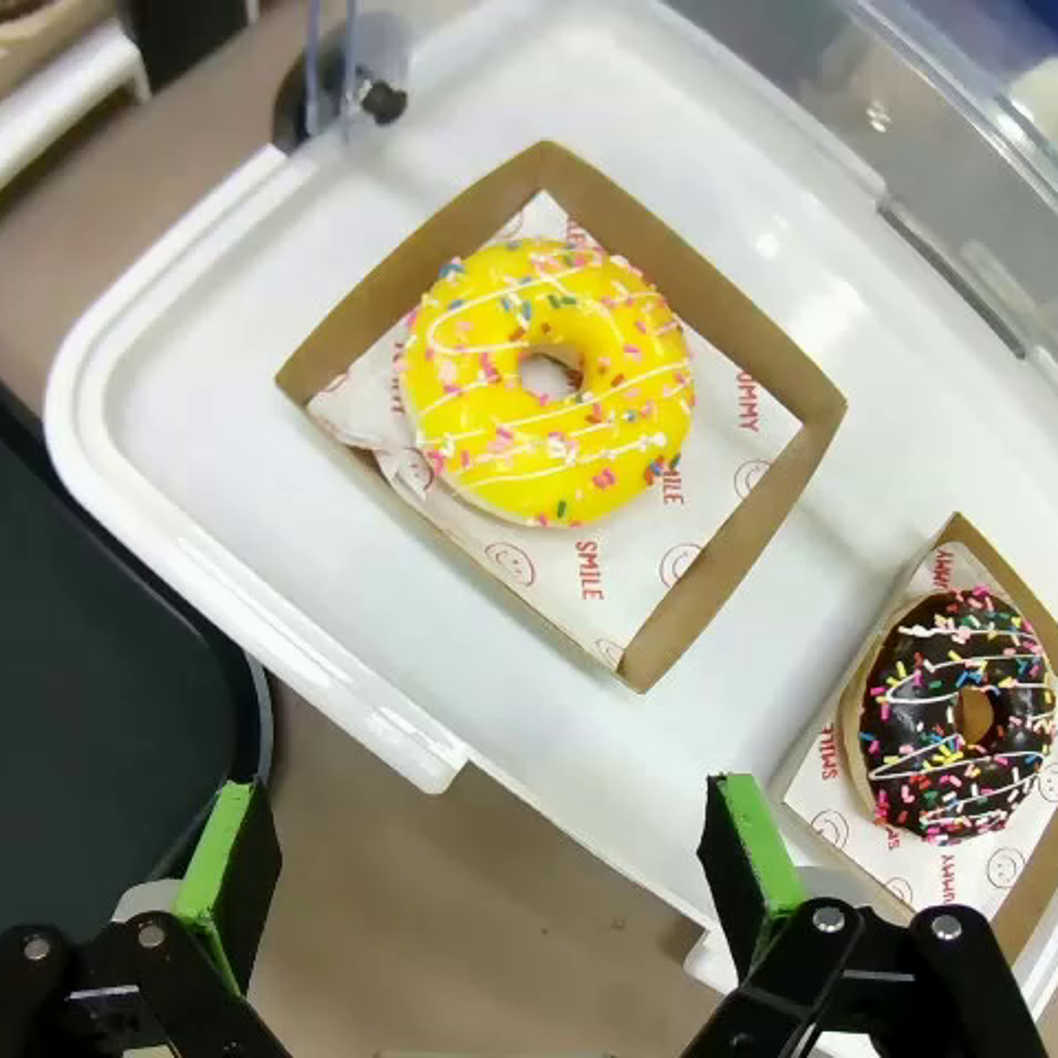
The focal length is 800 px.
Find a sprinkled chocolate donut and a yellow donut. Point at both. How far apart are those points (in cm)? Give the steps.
Sprinkled chocolate donut: at (944, 783), depth ≈ 23.9 cm
Yellow donut: at (536, 461), depth ≈ 22.6 cm
Difference in the image plane ≈ 17.4 cm
Depth difference = 23.9 - 22.6 = 1.3 cm
Straight-line distance = sqrt(difference in the image plane^2 + depth difference^2) = sqrt(17.4^2 + 1.3^2) = 17.4 cm
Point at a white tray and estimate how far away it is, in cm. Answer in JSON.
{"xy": [179, 441], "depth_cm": 23.2}
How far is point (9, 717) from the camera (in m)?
0.21
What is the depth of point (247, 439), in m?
0.24
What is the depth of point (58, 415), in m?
0.21
